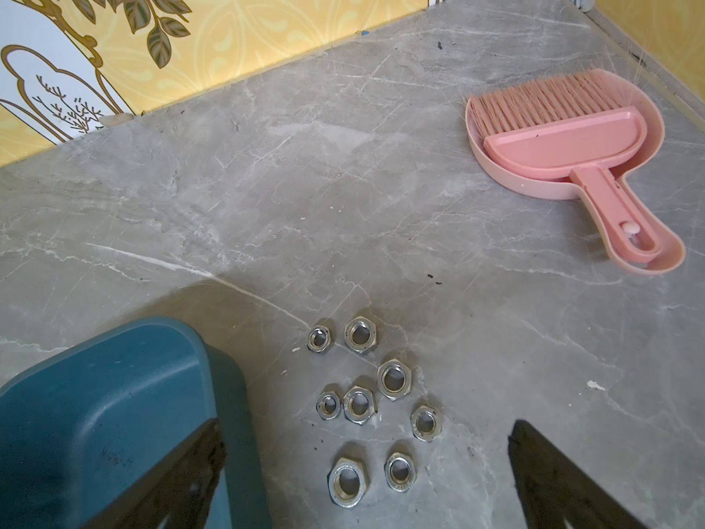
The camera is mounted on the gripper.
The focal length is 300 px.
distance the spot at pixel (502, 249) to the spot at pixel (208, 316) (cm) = 25.5
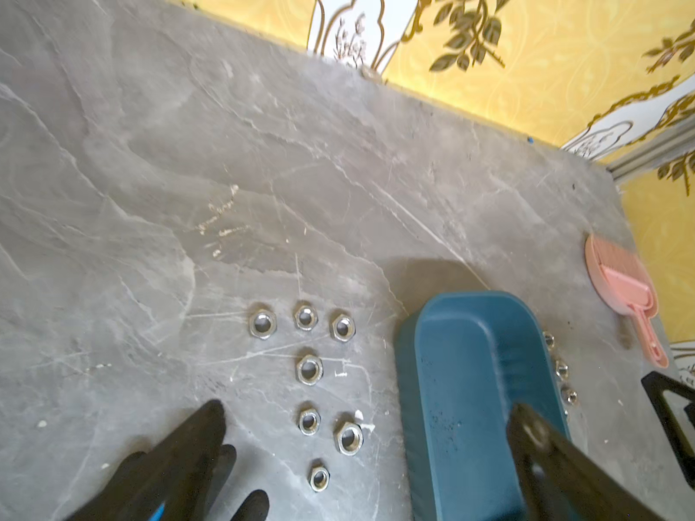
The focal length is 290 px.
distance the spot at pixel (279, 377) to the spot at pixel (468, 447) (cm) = 21.3
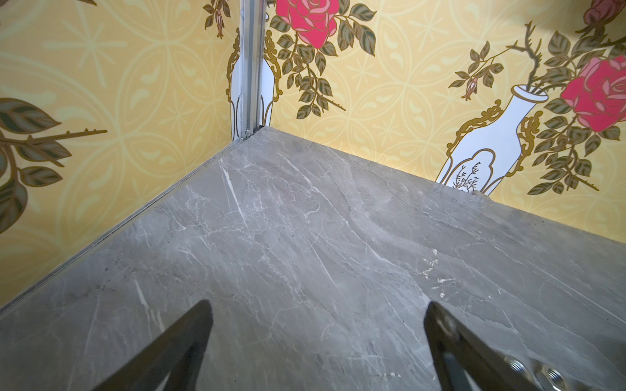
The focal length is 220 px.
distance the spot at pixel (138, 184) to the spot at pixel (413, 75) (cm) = 50.4
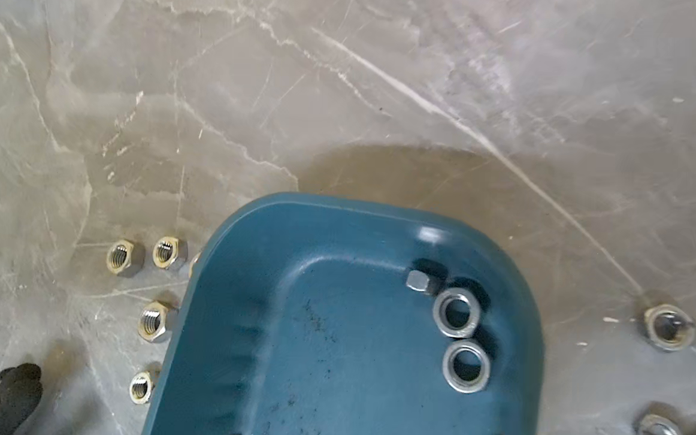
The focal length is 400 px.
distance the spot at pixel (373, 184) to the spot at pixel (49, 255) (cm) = 27.5
